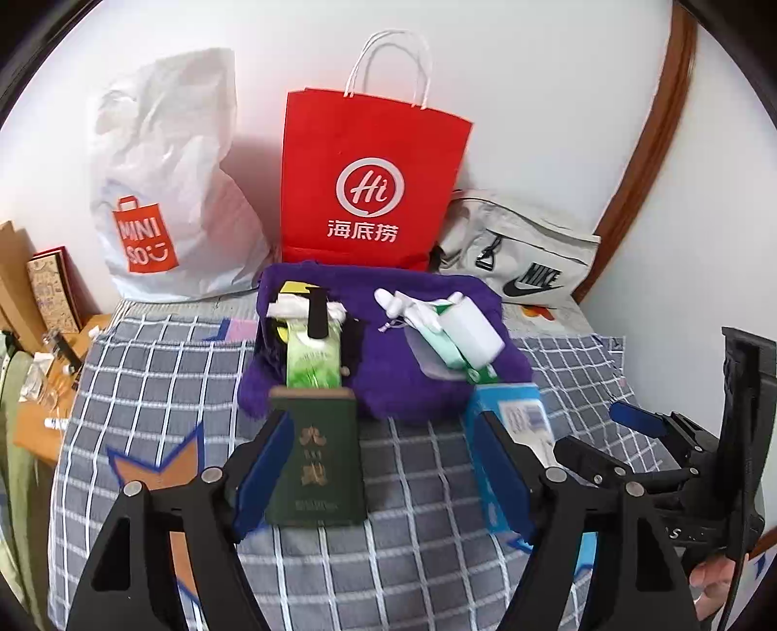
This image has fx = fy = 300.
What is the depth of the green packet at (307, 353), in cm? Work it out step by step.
True size ≈ 5.4 cm
Endpoints: (287, 353), (339, 353)
Size in pixels = 339 - 287 = 52 px
Distance from the camera = focal length · true size / size in pixels = 300 · 5.4 / 52 = 31.2 cm
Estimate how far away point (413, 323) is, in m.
0.38
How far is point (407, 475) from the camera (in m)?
0.28
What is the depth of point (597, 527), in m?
0.06
